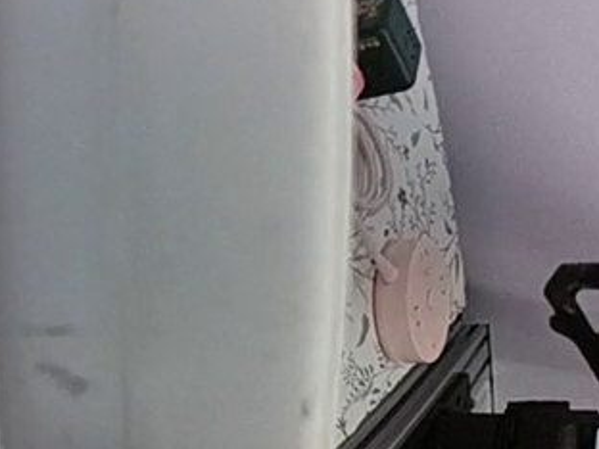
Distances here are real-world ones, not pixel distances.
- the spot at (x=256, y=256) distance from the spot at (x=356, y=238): 0.431 m
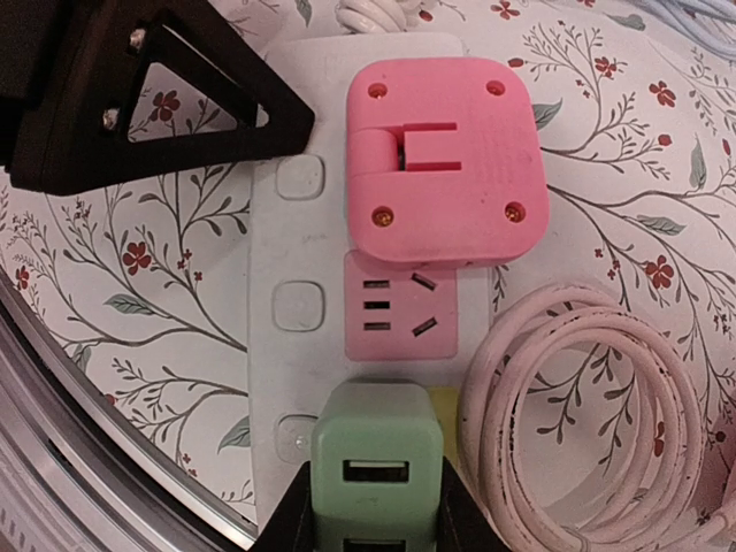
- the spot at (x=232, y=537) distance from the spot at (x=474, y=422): 0.122 m
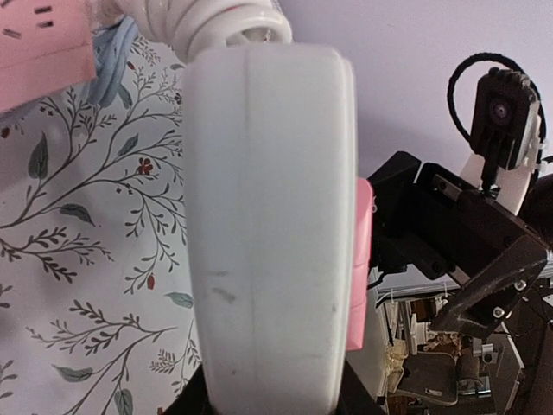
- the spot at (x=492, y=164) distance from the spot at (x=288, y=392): 0.170 m
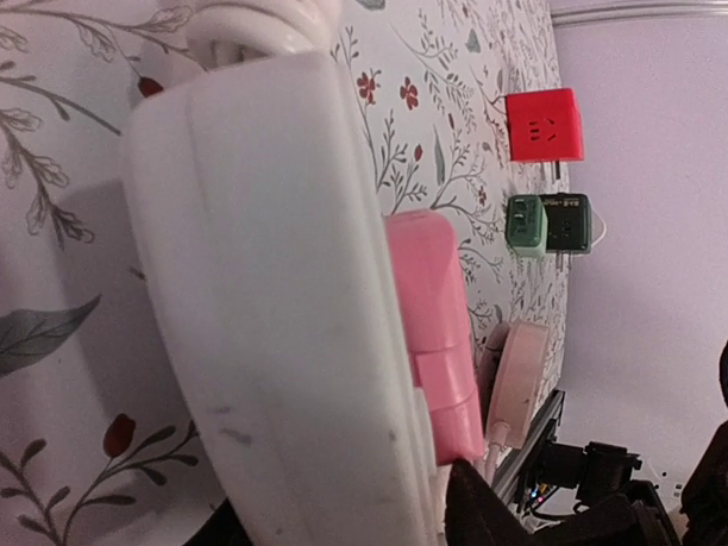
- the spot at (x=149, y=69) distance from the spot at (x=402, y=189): 0.121 m
